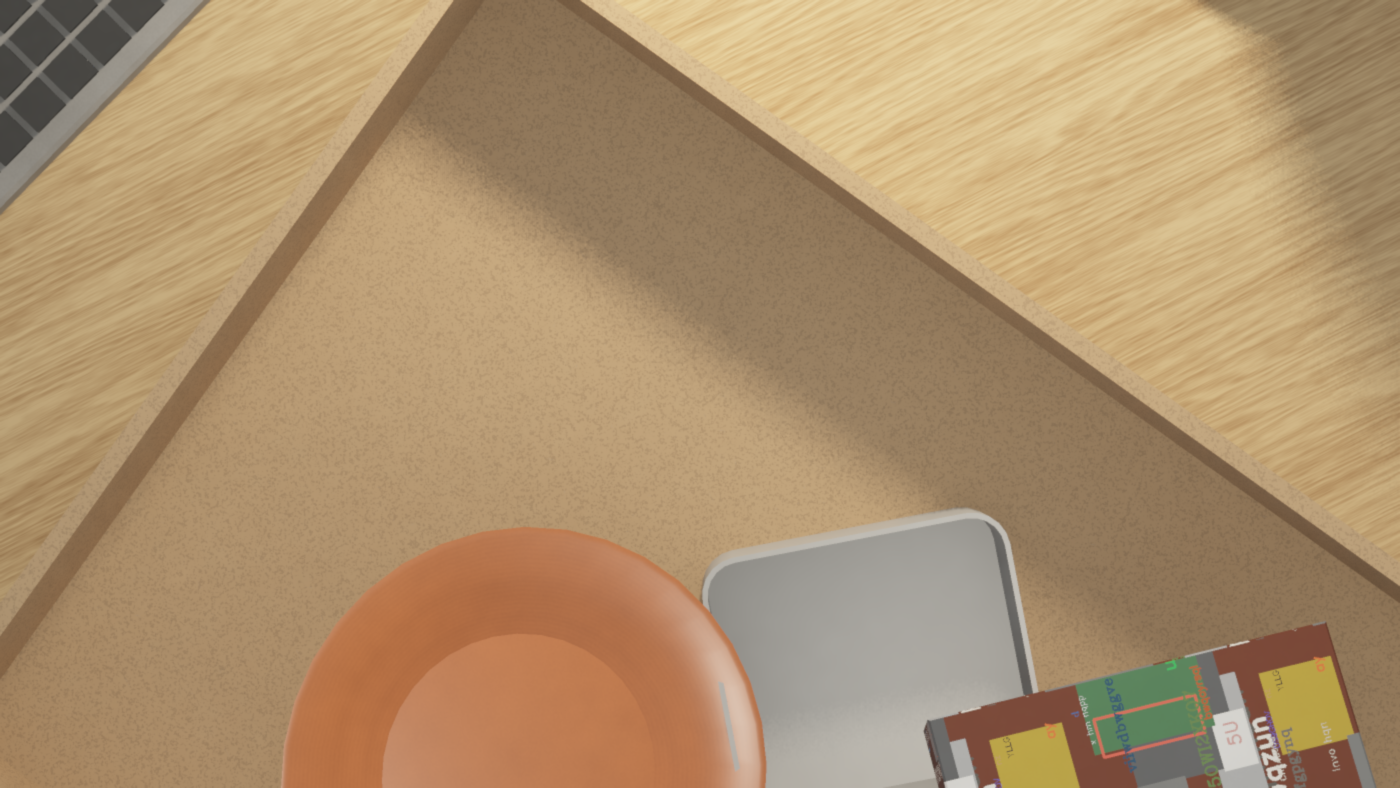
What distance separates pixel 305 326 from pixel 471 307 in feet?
0.224

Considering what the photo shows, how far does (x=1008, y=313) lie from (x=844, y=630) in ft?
0.488

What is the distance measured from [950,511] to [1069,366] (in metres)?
0.078

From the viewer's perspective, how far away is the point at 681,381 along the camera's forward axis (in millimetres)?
1175

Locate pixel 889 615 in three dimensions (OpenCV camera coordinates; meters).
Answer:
(0.077, 0.091, 1.173)

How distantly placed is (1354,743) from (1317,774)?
0.019m

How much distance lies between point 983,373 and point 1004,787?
18.0 centimetres

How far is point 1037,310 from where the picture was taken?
3.619 ft

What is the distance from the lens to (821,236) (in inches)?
46.26

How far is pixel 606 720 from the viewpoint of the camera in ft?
3.701

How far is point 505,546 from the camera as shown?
1.105m

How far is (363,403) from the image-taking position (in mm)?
1175

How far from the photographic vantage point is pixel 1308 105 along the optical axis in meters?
1.178

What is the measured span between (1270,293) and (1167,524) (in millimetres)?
104

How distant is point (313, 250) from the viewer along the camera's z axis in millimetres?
1175

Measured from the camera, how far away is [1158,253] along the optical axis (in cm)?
117.8

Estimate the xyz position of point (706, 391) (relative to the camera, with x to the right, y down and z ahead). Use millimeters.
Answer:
(3, -1, 1175)

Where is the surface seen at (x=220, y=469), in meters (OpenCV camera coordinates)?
(-0.196, 0.031, 1.176)
